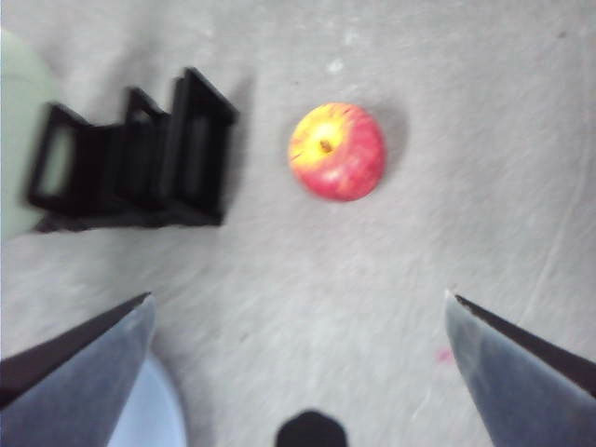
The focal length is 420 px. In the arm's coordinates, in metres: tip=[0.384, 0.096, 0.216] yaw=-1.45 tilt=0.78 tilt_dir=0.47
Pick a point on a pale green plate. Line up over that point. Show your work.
Pale green plate: at (14, 140)
Where the gripper would land: (389, 346)
Gap right in the picture ≈ -0.310 m
Gap up in the picture ≈ 0.174 m
Picture right, in the arm's axes = (cos(yaw), sin(yaw)) = (cos(-1.45), sin(-1.45)) = (0.121, -0.993)
Picture up, in the arm's axes = (-sin(yaw), cos(yaw)) = (0.993, 0.121)
Move = gap right · picture right + gap up · picture up = -0.310 · (0.121, -0.993) + 0.174 · (0.993, 0.121) = (0.135, 0.329) m
Target = tip + move = (0.384, 0.096) + (0.135, 0.329) = (0.519, 0.425) m
Length of the move = √(0.135² + 0.329²) = 0.356 m
Lined up to begin with (within 0.02 m)? 0.356 ≥ 0.02, so no
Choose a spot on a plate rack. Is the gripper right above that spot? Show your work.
Plate rack: at (140, 158)
Where the gripper would land: (389, 346)
Gap right in the picture ≈ -0.223 m
Gap up in the picture ≈ 0.173 m
Picture right, in the arm's axes = (cos(yaw), sin(yaw)) = (cos(-1.45), sin(-1.45)) = (0.121, -0.993)
Picture up, in the arm's axes = (-sin(yaw), cos(yaw)) = (0.993, 0.121)
Move = gap right · picture right + gap up · picture up = -0.223 · (0.121, -0.993) + 0.173 · (0.993, 0.121) = (0.145, 0.242) m
Target = tip + move = (0.384, 0.096) + (0.145, 0.242) = (0.529, 0.338) m
Length of the move = √(0.145² + 0.242²) = 0.282 m
Lined up (within 0.02 m)? 0.282 ≥ 0.02, so no
